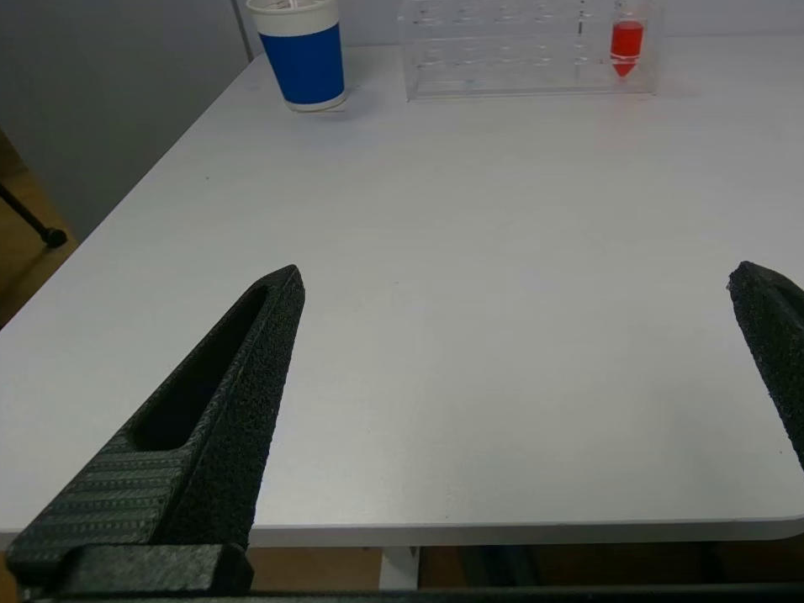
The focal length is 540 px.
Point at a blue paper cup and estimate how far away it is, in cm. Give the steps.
Location: (304, 78)
Edges: (267, 55), (341, 49)
Size in pixels = √((341 - 267)² + (55 - 49)²) = 74 px
True size ≈ 6.5 cm
Distance = focal length · true size / size in pixels = 540 · 6.5 / 74 = 47.4 cm
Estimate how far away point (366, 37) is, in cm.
65.9
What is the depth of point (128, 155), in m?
0.855
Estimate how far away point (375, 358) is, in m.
0.280
